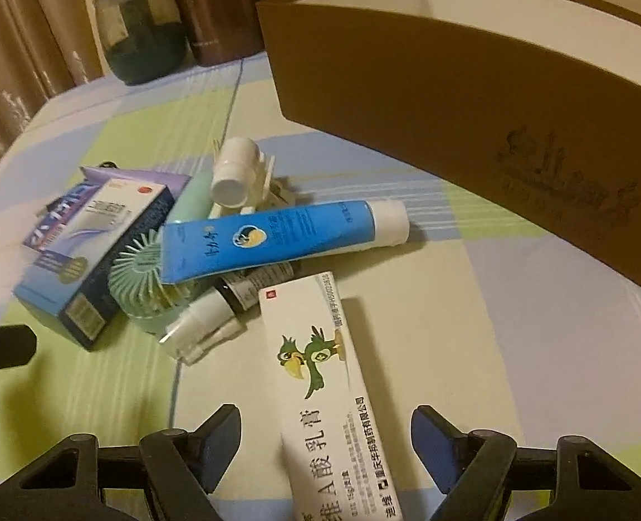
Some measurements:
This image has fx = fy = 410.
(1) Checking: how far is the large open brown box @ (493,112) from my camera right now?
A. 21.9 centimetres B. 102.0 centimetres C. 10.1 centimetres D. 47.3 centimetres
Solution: A
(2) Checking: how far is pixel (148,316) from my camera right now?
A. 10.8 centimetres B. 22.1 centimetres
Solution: B
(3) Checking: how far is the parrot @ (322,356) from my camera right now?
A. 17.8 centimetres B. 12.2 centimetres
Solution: A
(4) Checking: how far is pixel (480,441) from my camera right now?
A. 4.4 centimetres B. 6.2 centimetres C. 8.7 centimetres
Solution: C
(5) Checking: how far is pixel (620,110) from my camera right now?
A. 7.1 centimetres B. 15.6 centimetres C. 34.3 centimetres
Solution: B
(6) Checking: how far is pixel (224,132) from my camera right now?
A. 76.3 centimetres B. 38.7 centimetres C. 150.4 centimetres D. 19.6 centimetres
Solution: B
